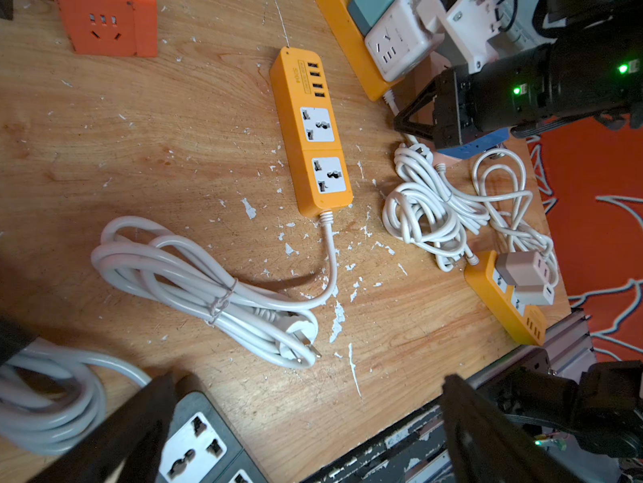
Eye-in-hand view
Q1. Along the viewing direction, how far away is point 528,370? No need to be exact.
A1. 16 inches

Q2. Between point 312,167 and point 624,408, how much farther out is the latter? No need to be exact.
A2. 2 inches

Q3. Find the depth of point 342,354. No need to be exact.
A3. 11 inches

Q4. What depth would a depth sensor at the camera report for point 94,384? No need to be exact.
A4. 6 inches

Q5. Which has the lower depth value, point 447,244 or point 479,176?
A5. Point 447,244

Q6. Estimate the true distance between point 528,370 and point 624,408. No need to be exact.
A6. 4 inches

